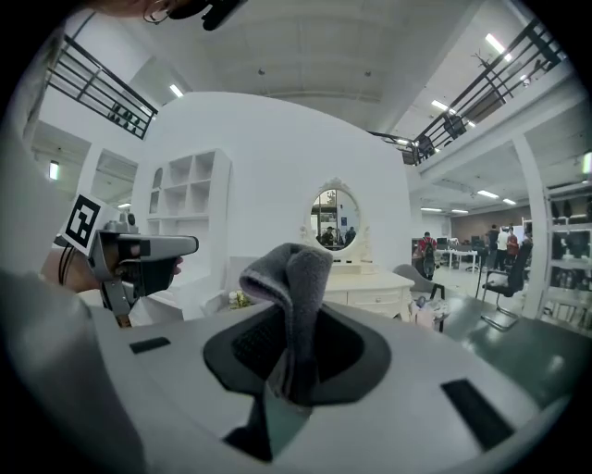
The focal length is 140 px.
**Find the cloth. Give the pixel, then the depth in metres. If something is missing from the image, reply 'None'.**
291,278, 0.08 m

